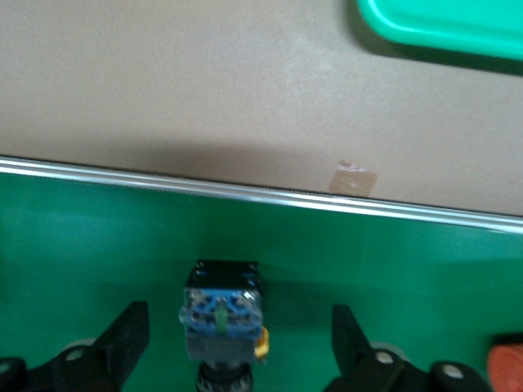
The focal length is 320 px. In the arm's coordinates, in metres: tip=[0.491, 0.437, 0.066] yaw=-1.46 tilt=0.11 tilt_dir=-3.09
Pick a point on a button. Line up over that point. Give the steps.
Button: pixel (223, 314)
Where the gripper would land: (243, 307)
Offset right in the picture ≈ -0.010 m
Offset up in the picture ≈ -0.004 m
Picture right, in the arm's axes = (cos(yaw), sin(yaw)) = (cos(-1.46), sin(-1.46)) = (0.111, -0.994)
Picture up, in the arm's axes = (-sin(yaw), cos(yaw)) = (0.994, 0.111)
Move = offset right × picture right + offset up × picture up = -0.010 × (0.111, -0.994) + (-0.004) × (0.994, 0.111) = (-0.005, 0.009) m
Goal = tip + move = (0.491, 0.437) + (-0.005, 0.009) = (0.486, 0.446) m
Length of the move = √((-0.005)² + 0.009²) = 0.010 m
Lined up already (within 0.02 m)? 0.010 < 0.02, so yes
